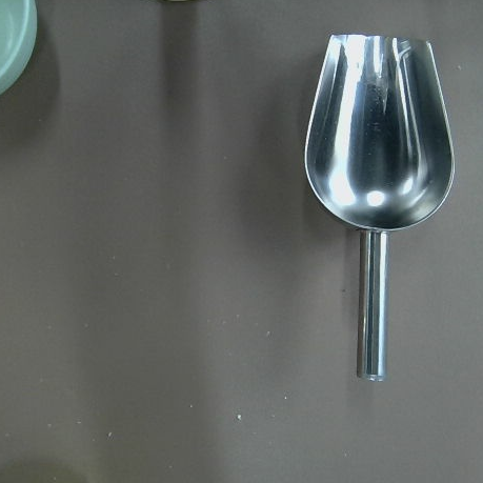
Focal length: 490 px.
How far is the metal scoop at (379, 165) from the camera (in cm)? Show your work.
Real size ≈ 23.4 cm
Edges: (379, 36), (379, 380)
Apparent size = 380 − 36 = 344 px
Depth = focal length × real size ÷ apparent size = 490 × 23.4 ÷ 344 = 33.3 cm
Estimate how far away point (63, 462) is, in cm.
36.3
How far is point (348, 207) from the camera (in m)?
0.324
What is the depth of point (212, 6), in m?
0.357
